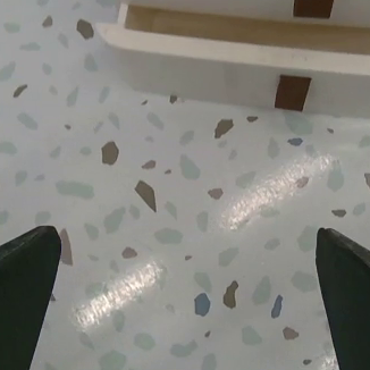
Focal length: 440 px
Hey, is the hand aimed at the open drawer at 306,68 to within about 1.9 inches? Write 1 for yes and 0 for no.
0
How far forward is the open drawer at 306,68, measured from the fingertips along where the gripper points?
Roughly 5.8 inches.
